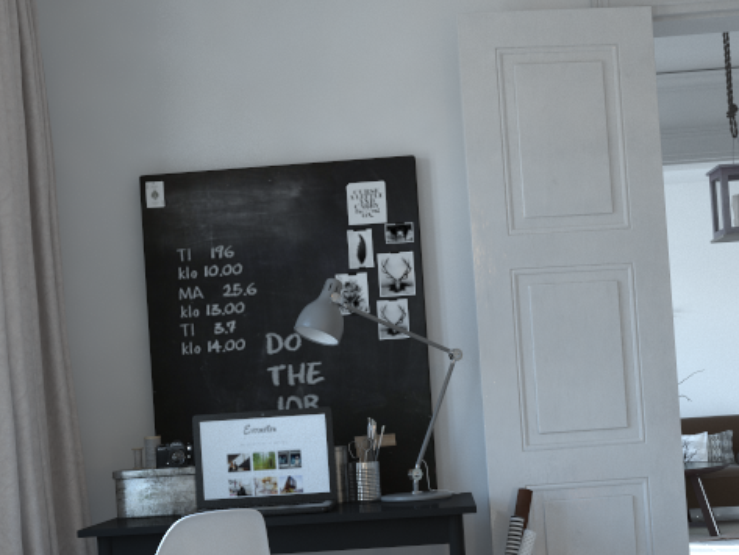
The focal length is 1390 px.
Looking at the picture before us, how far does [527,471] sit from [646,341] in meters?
0.59

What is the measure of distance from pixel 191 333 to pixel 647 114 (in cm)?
171

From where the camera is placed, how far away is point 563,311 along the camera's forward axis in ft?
15.1

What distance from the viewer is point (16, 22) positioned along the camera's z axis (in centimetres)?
454

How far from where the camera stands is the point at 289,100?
4856 mm

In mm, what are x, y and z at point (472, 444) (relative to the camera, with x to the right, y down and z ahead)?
(353, 573, 4714)

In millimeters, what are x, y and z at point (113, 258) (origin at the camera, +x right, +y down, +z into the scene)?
(-890, -63, 4836)

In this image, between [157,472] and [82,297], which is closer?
[157,472]

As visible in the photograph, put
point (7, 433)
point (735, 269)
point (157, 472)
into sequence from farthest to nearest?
point (735, 269) > point (157, 472) > point (7, 433)

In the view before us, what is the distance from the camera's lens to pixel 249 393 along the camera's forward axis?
4.71 m

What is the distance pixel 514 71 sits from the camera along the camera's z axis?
4.68m

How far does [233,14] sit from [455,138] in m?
0.88

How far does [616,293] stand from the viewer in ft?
15.2

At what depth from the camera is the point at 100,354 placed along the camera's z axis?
4.81 metres

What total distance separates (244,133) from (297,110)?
0.20 m

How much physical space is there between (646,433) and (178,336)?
5.30 feet

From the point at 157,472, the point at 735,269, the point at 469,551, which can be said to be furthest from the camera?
the point at 735,269

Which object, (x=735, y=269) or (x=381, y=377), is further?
(x=735, y=269)

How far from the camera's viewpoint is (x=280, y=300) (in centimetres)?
474

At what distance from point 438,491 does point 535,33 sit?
1.56 m

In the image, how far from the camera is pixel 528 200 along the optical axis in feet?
15.2

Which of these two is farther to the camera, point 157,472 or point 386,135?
point 386,135

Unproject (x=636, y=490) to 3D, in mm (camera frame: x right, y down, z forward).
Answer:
(892, 709, 4579)
